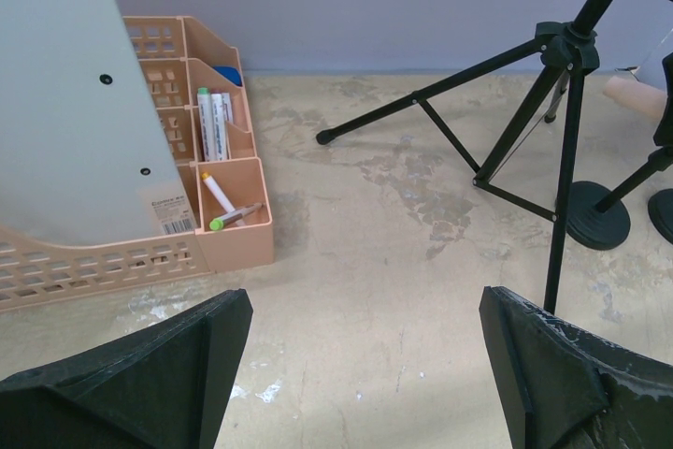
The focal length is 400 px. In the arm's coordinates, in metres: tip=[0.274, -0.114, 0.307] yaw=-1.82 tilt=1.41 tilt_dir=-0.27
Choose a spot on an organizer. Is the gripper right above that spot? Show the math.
Organizer: pixel (38, 273)
Where the gripper would land: (320, 416)
Offset right in the picture ≈ -0.257 m
Offset up in the picture ≈ 0.095 m
Picture right, in the arm's axes = (cos(yaw), sin(yaw)) = (cos(-1.82), sin(-1.82)) = (-0.247, -0.969)
Picture up, in the arm's axes = (-sin(yaw), cos(yaw)) = (0.969, -0.247)
Move = offset right × picture right + offset up × picture up = -0.257 × (-0.247, -0.969) + 0.095 × (0.969, -0.247) = (0.156, 0.226) m
New position = tip + move = (0.274, -0.114) + (0.156, 0.226) = (0.430, 0.112) m
Length of the move = √(0.156² + 0.226²) = 0.275 m
Lined up (within 0.02 m)? 0.275 ≥ 0.02, so no
